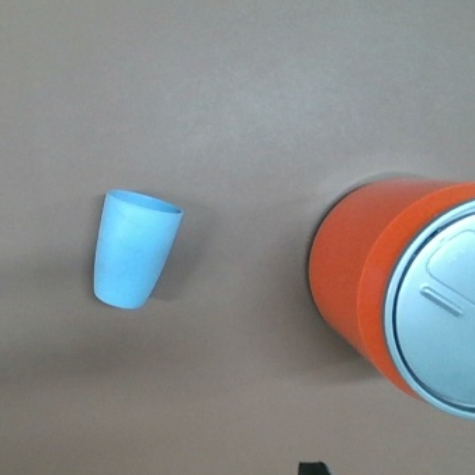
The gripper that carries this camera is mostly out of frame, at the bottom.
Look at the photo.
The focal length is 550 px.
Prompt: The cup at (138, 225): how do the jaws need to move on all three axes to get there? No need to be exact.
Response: left by 20 millimeters, up by 64 millimeters, forward by 354 millimeters

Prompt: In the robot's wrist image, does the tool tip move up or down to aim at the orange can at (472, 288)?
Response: up

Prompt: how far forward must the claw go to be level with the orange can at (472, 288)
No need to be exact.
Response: 216 millimeters

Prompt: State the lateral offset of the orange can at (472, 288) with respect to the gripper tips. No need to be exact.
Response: right by 221 millimeters

